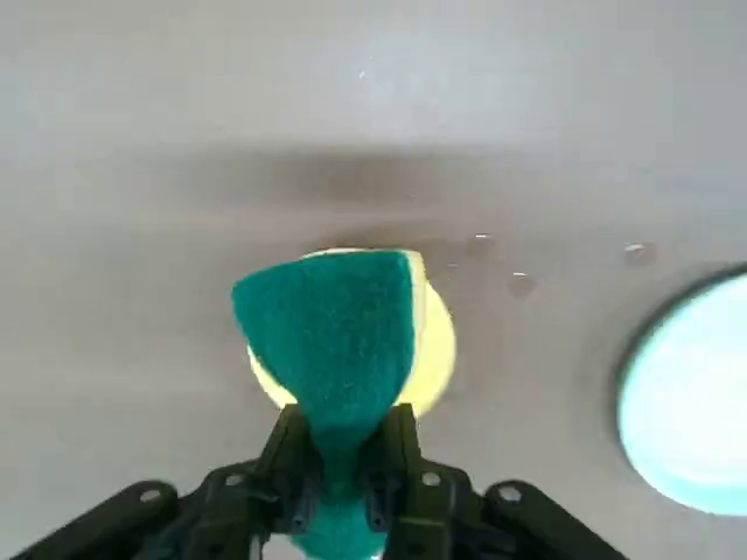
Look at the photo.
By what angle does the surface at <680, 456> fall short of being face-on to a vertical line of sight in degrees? 7
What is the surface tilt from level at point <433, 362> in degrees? 4
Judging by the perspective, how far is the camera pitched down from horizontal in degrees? 72
